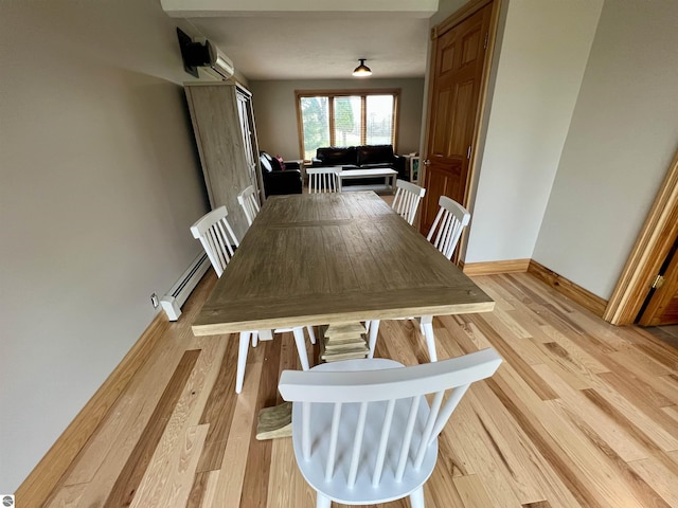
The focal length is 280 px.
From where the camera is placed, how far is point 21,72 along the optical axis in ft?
3.53

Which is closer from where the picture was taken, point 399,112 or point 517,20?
point 517,20

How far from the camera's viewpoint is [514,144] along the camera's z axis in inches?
83.4

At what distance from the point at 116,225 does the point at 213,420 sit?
1.16 m

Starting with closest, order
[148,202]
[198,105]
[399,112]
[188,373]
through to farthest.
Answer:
[188,373], [148,202], [198,105], [399,112]

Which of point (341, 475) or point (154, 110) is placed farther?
point (154, 110)

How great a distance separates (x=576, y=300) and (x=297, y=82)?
21.3 ft

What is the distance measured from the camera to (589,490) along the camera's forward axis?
101 centimetres

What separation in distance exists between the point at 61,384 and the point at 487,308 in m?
1.66

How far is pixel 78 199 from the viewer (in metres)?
1.30

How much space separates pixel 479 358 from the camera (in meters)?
0.51

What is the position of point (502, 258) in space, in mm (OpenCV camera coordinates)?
(1472, 43, 2502)

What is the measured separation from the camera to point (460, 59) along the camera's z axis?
2266 mm

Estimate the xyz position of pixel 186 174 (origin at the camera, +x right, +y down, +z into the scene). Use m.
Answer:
(-1.36, -0.72, 2.49)

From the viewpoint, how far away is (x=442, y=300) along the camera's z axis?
0.83 meters

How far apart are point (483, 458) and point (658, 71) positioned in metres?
2.22

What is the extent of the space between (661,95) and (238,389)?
2773 millimetres

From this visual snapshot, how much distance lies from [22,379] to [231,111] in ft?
7.49

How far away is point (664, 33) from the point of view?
1.49 meters

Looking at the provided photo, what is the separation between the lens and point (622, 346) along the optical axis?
1660 millimetres

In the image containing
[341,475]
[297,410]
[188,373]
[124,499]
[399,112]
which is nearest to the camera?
[341,475]

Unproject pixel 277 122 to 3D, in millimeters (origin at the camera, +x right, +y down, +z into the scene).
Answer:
(-1441, -3066, 6469)

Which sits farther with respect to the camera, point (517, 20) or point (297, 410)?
point (517, 20)
